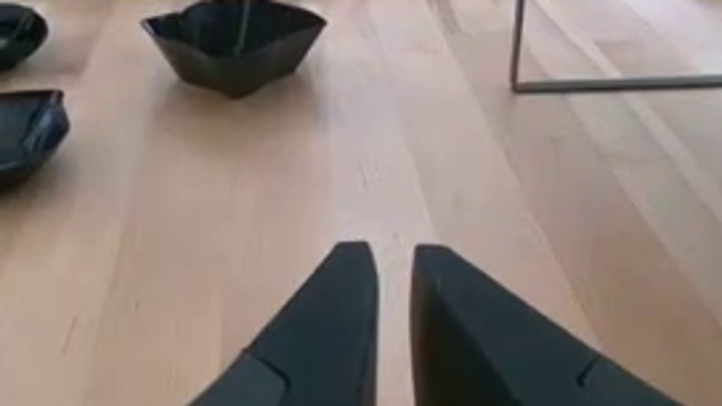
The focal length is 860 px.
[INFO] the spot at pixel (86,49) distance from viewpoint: 0.586 m.
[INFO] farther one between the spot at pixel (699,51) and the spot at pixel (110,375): The spot at pixel (699,51).
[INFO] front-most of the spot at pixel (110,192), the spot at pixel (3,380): The spot at pixel (3,380).
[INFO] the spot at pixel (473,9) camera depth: 0.643 m.
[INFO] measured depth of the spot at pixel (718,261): 0.390 m.
